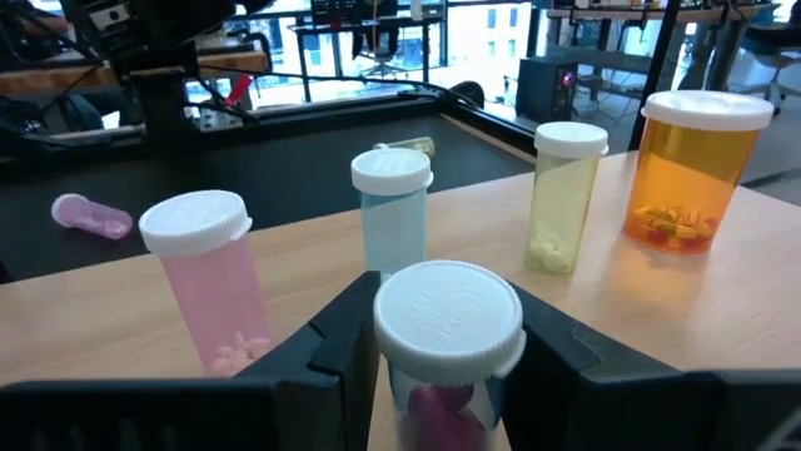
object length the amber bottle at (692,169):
2.9 in
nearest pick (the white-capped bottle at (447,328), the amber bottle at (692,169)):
the white-capped bottle
